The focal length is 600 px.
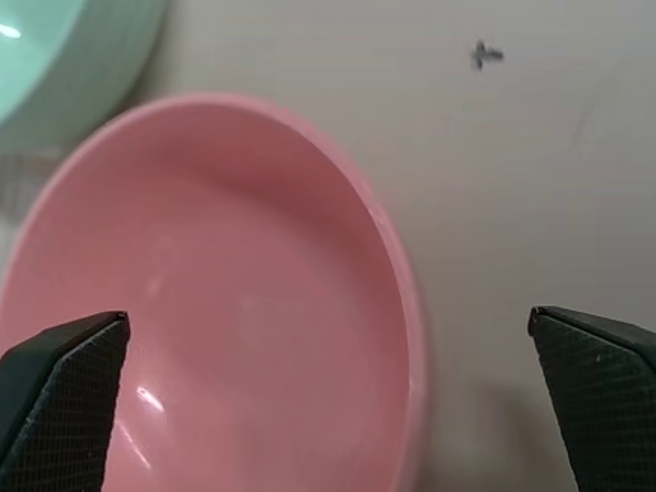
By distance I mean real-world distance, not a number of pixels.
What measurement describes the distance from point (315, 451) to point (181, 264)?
0.250 ft

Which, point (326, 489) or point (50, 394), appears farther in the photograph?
point (326, 489)

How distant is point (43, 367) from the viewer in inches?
2.73

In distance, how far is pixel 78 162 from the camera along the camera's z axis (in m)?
0.17

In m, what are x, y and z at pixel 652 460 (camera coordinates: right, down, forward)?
(0.039, 0.026, 0.074)

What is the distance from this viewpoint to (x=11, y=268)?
0.18 meters

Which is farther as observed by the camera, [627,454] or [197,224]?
[197,224]

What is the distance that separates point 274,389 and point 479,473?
64 millimetres

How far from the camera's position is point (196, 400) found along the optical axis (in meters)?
0.19

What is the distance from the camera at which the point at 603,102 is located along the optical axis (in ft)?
0.51

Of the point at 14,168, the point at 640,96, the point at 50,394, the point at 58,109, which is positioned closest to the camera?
the point at 50,394

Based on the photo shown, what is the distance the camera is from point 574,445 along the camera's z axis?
0.303 feet

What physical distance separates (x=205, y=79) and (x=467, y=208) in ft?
0.37

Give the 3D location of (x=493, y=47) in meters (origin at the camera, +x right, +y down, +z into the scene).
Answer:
(0.045, -0.055, 0.172)

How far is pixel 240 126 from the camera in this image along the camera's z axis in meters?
0.16

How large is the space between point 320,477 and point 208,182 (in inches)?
3.68

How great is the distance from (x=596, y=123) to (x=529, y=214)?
27 mm

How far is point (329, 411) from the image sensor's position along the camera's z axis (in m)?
0.17

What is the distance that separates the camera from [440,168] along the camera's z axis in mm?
172

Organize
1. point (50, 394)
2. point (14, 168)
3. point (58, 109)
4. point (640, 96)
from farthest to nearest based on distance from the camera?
point (14, 168), point (58, 109), point (640, 96), point (50, 394)

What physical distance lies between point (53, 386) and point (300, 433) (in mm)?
115

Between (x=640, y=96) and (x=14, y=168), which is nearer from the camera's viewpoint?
(x=640, y=96)

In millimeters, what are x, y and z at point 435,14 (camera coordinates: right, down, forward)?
(31, -68, 182)
